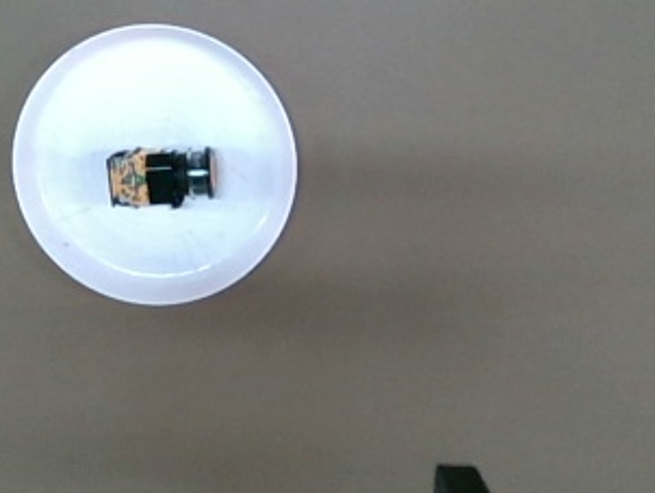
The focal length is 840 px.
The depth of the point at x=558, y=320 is 60 cm.
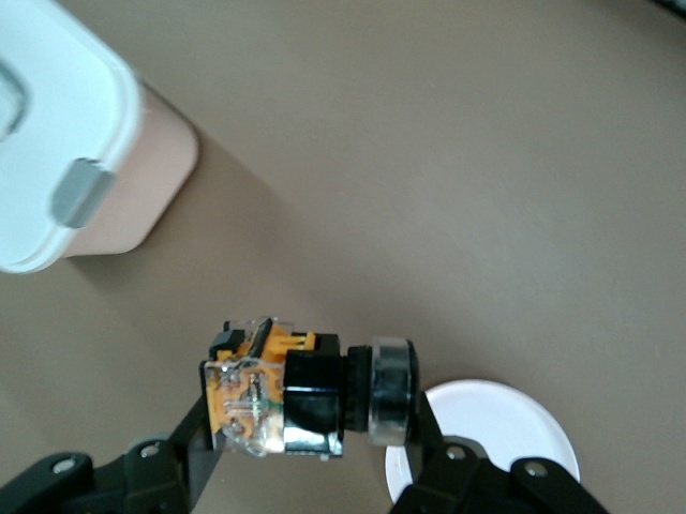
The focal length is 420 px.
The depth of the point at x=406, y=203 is 46 cm.
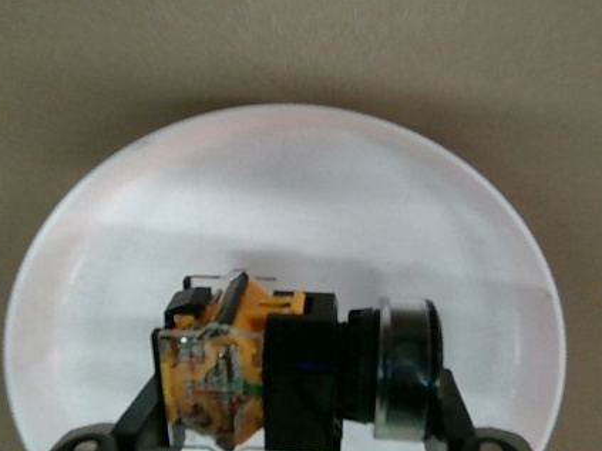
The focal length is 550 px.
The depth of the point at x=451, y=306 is 20 cm.
